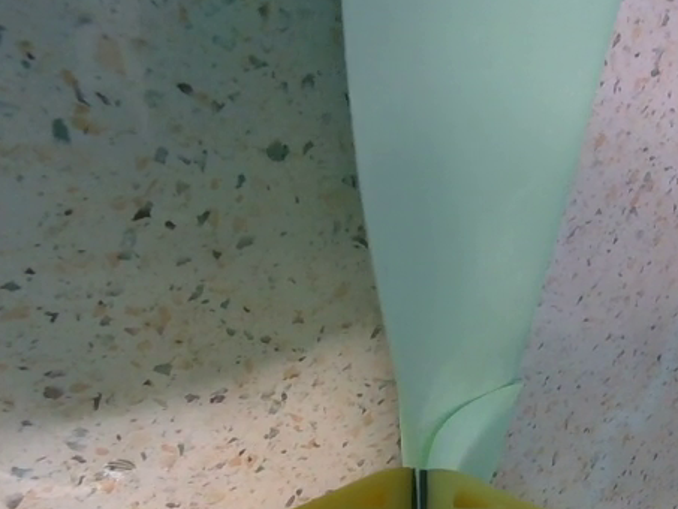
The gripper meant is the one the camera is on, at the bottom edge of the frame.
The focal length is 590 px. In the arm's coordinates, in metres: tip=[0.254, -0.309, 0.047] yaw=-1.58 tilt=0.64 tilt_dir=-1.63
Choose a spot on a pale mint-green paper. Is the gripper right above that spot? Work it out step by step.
Pale mint-green paper: pixel (473, 151)
Where the gripper would land: (314, 382)
Error right in the picture ≈ 0.040 m
Error up in the picture ≈ 0.041 m
Picture right, in the arm's axes = (cos(yaw), sin(yaw)) = (cos(-1.58), sin(-1.58)) = (-0.009, -1.000)
Picture up, in the arm's axes = (-sin(yaw), cos(yaw)) = (1.000, -0.009)
Move = error right × picture right + error up × picture up = 0.040 × (-0.009, -1.000) + 0.041 × (1.000, -0.009) = (0.041, -0.040) m
Target = tip + move = (0.254, -0.309) + (0.041, -0.040) = (0.295, -0.349) m
Distance to move = √(0.041² + (-0.040)²) = 0.057 m
Lined up (within 0.02 m)? 0.057 ≥ 0.02, so no
